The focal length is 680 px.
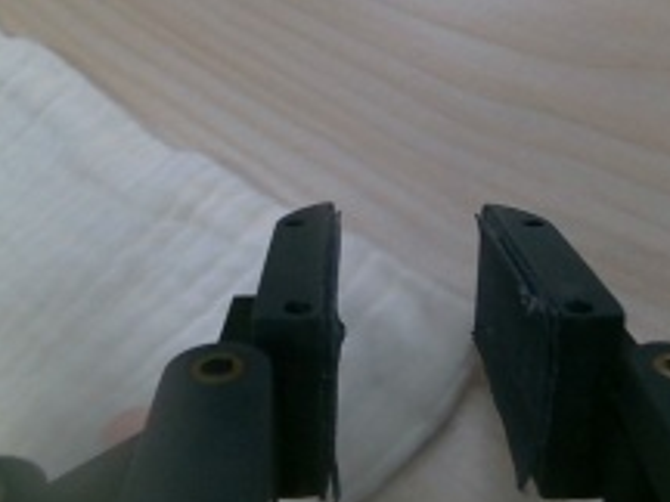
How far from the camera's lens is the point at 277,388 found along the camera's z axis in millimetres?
75

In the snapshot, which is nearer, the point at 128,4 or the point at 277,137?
the point at 277,137

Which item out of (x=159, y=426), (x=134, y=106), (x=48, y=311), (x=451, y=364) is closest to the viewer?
(x=159, y=426)

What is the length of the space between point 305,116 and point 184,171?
0.097 ft

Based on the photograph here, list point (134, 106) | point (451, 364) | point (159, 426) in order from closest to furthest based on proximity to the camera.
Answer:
point (159, 426), point (451, 364), point (134, 106)

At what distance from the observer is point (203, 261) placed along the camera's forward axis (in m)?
0.137

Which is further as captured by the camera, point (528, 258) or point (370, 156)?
point (370, 156)

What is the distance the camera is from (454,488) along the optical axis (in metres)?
0.108

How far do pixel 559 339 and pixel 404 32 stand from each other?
107 mm

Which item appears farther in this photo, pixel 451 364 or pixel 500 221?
pixel 451 364

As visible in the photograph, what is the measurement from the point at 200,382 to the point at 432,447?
0.056 meters

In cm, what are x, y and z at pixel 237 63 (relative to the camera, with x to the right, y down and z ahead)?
(-2.4, -4.6, 16.3)

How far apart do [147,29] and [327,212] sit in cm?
10.6

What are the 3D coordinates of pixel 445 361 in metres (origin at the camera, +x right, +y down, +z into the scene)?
(0.019, 0.019, 0.118)

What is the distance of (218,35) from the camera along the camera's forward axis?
169 millimetres

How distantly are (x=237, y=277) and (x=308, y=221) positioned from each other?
0.143ft

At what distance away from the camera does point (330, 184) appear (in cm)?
14.1

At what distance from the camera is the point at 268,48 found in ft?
0.536

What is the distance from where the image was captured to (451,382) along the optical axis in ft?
0.382

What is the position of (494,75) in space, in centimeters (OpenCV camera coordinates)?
(3.5, -3.9, 14.7)

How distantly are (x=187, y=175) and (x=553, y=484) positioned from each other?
10.2cm

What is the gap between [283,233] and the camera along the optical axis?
0.298ft

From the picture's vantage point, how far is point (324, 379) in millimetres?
75
